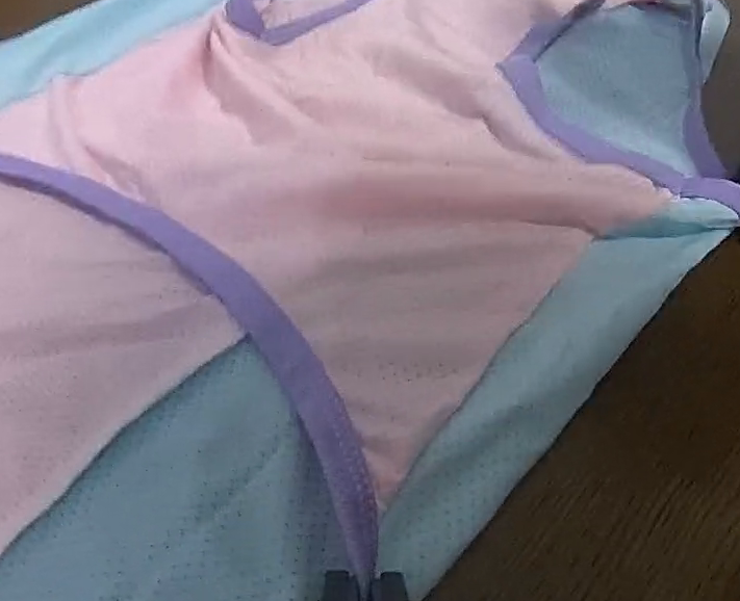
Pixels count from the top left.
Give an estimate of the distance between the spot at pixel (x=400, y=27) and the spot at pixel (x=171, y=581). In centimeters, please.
25.6 centimetres
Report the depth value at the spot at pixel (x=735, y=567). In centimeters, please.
17.4 centimetres
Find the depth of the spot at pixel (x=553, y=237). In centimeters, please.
24.7 centimetres
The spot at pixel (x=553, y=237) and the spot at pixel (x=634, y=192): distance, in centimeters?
3.8 centimetres
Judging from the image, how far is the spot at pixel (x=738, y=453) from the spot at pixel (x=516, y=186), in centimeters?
11.5 centimetres
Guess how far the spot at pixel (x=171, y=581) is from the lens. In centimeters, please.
16.4 centimetres
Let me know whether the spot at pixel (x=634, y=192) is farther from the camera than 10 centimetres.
Yes
